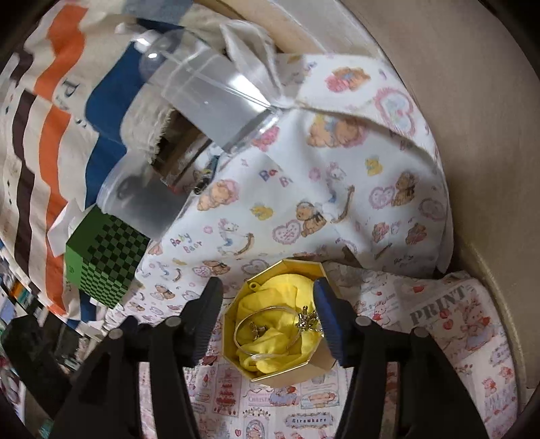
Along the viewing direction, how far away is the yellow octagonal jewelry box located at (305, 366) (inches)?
4.7in.
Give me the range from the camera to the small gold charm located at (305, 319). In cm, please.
15.9cm.
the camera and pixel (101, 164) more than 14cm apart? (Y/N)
Y.
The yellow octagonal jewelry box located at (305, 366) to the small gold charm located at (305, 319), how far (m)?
0.046m.
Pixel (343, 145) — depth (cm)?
13.7cm.
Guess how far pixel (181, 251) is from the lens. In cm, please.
21.9cm.
